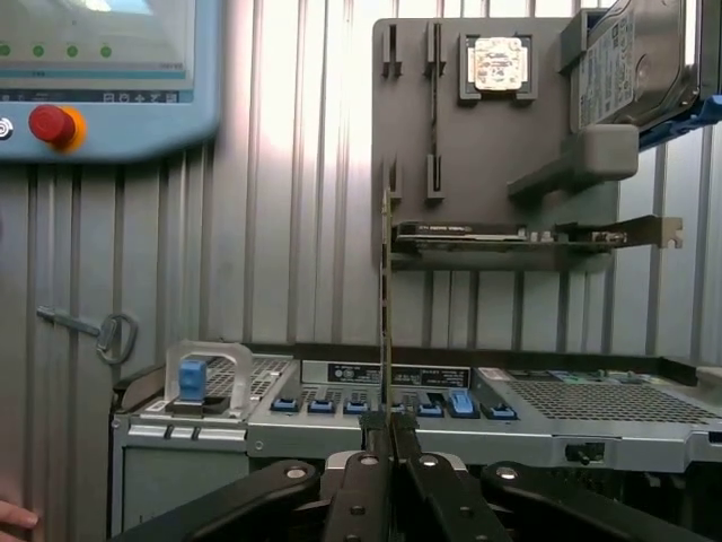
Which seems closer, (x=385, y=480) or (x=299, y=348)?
(x=385, y=480)

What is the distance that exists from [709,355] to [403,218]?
0.296m

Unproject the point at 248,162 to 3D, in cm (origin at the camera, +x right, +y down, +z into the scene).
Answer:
(-9.8, -10.1, 39.0)

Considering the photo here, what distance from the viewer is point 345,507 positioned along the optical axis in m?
0.083

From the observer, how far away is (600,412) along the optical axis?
0.861ft

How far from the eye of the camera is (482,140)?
1.244 ft

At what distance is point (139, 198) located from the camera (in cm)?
39.3

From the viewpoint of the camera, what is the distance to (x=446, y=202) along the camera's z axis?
0.380m

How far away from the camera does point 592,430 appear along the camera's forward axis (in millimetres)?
232

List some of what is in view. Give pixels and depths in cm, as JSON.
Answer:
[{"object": "expansion card", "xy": [485, 234], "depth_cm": 31.1}]

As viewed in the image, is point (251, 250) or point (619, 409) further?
point (251, 250)

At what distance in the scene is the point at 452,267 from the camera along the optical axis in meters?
0.388

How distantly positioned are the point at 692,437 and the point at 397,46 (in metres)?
0.340

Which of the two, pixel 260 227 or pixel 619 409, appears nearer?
pixel 619 409

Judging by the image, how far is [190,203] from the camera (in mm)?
392

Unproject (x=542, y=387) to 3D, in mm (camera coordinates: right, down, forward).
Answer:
(131, 80, 318)

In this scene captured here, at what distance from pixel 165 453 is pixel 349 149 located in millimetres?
273

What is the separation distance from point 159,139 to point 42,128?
84 mm
